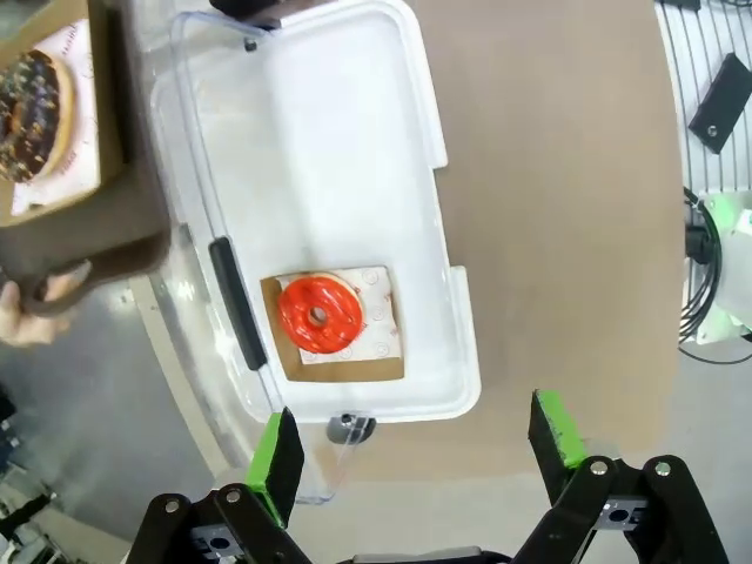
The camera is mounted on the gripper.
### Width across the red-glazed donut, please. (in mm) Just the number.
84

